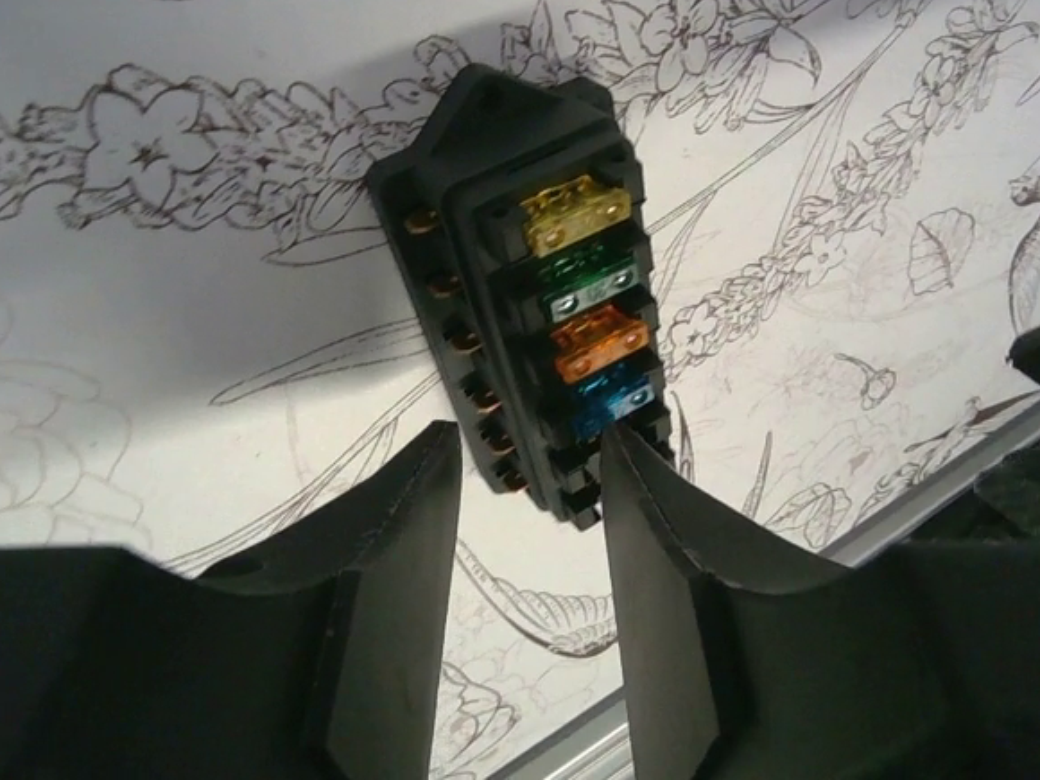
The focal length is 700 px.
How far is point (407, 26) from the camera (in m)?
0.124
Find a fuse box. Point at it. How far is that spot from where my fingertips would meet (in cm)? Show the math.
Where the fingertips would meet: pixel (507, 436), depth ≈ 15.0 cm
Fuse box: pixel (522, 278), depth ≈ 12.9 cm
Forward = object depth - fingertip depth = 12.9 - 15.0 = -2.1 cm
Right of the fingertips ≈ 0.4 cm
Down from the fingertips ≈ -3.1 cm
Straight-line distance = √(forward² + right² + down²) = √((-2.1)² + 0.4² + (-3.1)²) = 3.8 cm
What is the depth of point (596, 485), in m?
0.168
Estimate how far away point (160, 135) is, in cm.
11.3
